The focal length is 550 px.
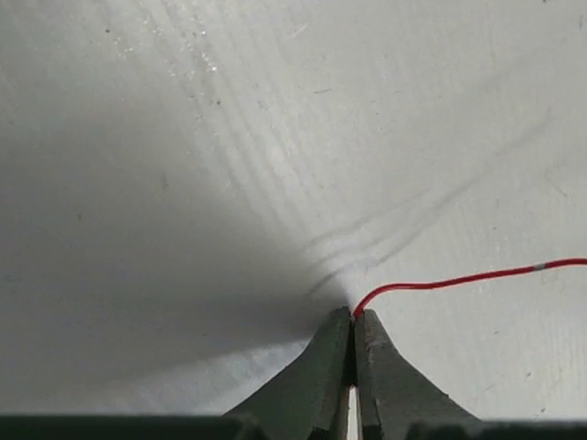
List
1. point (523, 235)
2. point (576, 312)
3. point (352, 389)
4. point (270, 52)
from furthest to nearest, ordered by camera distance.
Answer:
point (576, 312) → point (523, 235) → point (270, 52) → point (352, 389)

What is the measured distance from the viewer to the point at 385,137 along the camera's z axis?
0.128 meters

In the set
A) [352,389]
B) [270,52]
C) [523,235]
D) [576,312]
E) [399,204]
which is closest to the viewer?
[352,389]

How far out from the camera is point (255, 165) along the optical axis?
117 mm

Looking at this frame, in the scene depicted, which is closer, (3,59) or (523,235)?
(3,59)

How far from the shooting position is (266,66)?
4.35 inches

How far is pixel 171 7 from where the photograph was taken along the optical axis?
0.329 feet

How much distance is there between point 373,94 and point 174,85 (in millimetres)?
43

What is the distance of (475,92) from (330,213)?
4.7cm

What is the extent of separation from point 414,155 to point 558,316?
0.315 ft

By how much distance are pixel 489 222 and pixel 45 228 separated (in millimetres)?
111

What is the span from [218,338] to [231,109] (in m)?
0.053

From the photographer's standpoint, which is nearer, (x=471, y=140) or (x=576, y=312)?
(x=471, y=140)

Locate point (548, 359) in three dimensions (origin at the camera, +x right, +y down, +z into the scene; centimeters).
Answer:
(9.5, 5.2, 19.1)

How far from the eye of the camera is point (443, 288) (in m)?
0.154

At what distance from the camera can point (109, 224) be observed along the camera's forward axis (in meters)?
0.109

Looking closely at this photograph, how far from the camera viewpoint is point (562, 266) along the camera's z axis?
6.86 inches

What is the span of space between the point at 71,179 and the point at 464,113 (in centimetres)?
9.0

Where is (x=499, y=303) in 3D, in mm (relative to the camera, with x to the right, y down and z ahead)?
(66, 27, 167)

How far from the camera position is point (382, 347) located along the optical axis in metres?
0.108

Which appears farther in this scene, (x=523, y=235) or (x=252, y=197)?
(x=523, y=235)

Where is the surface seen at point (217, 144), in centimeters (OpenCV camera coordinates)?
(-1.5, -1.5, 11.2)

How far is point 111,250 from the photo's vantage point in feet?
0.365
